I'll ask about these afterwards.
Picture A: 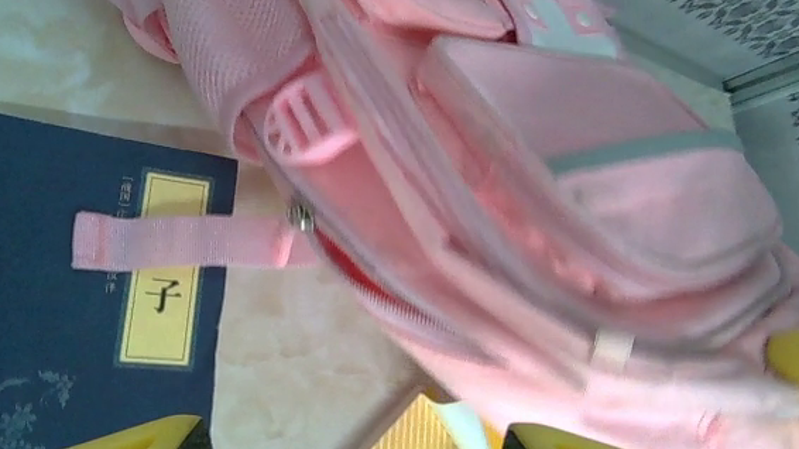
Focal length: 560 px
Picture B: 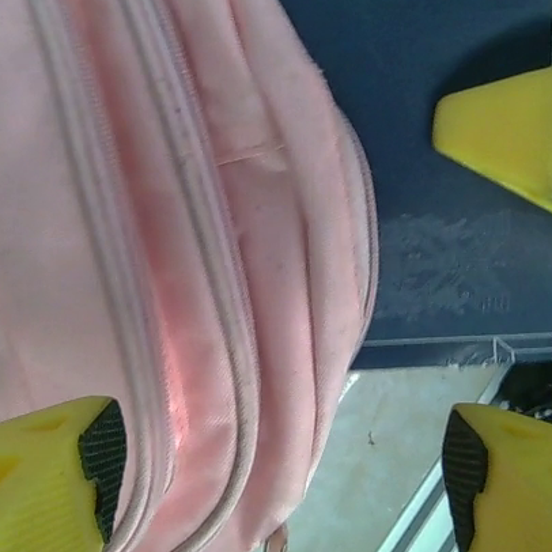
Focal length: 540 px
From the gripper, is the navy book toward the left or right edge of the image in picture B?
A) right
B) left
A
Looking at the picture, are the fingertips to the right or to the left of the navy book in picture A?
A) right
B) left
A
